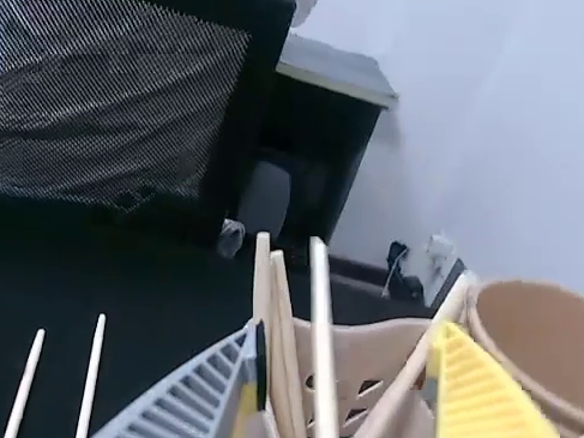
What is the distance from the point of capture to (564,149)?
109.4 cm

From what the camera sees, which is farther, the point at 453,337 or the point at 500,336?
the point at 500,336

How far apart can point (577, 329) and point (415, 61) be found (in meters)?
1.309

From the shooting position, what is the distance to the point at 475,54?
1361 millimetres

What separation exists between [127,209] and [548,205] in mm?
879

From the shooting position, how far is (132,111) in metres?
0.517

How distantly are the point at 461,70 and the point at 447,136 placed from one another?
16.7 cm

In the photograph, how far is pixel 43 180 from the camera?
548mm

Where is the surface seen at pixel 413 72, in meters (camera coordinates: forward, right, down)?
(1.434, 0.315, -0.380)

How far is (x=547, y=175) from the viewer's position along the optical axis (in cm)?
112.7

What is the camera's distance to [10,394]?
1.062ft

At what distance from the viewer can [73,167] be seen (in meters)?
0.543

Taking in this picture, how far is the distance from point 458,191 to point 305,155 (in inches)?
16.15

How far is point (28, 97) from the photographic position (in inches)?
19.76

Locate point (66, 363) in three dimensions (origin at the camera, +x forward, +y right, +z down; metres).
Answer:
(0.357, -0.148, 0.094)

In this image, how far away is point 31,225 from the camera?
1.592 feet

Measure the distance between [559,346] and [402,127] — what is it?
4.323ft

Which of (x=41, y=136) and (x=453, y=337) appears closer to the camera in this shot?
(x=453, y=337)

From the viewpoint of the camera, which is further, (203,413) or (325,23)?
(325,23)

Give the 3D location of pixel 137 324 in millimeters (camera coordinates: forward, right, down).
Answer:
(410, -117, 80)

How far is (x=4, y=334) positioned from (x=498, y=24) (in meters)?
1.295

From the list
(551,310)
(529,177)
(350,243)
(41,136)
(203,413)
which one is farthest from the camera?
(350,243)

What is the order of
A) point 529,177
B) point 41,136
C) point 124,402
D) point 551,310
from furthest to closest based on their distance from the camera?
point 529,177 > point 41,136 > point 124,402 > point 551,310
